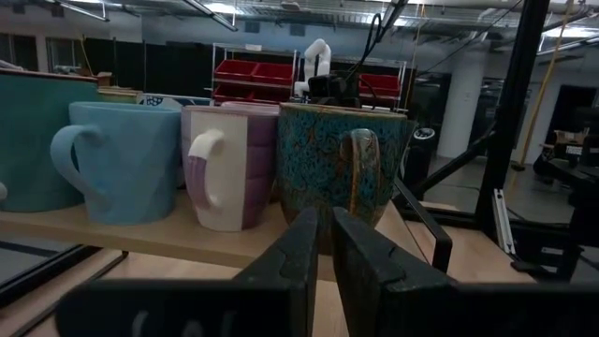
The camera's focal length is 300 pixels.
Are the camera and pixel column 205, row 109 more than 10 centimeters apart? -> Yep.
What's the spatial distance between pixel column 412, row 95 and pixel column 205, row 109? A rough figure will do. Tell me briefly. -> 466 centimeters
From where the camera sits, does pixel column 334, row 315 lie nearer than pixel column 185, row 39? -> Yep.
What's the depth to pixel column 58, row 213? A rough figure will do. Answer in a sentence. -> I'd estimate 26 centimeters.
